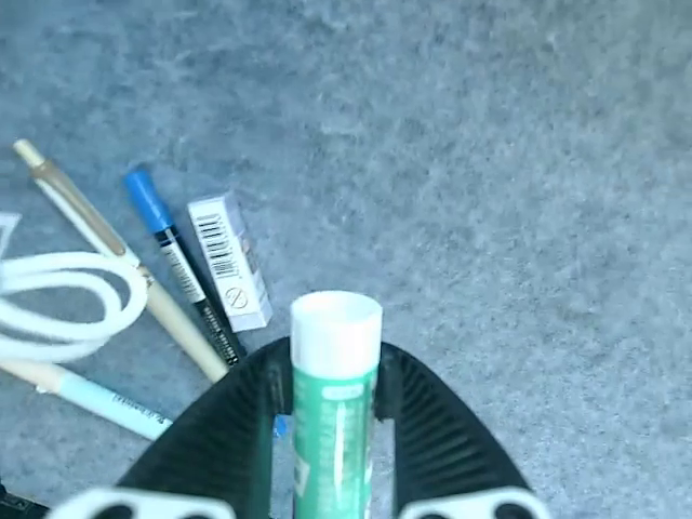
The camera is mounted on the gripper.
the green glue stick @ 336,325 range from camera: 107 millimeters
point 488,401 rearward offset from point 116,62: 57 millimeters
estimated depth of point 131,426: 244 millimeters
